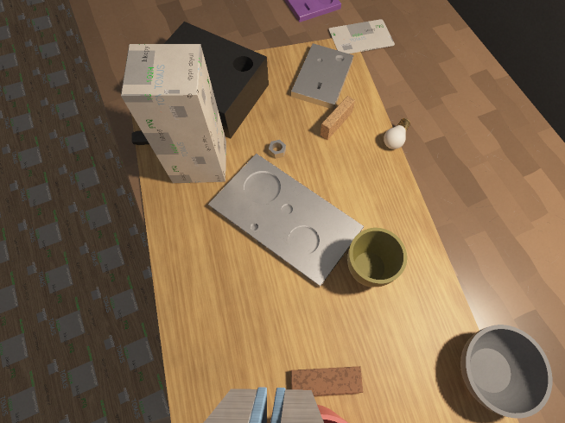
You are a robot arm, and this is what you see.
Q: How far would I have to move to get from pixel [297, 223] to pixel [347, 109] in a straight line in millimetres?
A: Around 162 millimeters
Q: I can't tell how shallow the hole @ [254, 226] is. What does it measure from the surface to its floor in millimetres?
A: Around 6 millimeters
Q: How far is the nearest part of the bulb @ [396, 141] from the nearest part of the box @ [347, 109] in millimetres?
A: Around 55 millimeters
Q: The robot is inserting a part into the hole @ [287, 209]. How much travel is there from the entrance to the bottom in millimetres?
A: Around 3 millimeters
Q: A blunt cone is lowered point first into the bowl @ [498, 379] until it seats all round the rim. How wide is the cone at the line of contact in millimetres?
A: Around 74 millimeters
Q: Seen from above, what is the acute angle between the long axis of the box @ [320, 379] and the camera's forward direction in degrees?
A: Around 90°
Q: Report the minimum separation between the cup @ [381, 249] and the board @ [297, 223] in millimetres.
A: Around 8 millimeters
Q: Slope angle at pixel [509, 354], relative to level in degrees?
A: Around 46°
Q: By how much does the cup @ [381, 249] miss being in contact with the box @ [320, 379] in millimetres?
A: Around 79 millimeters
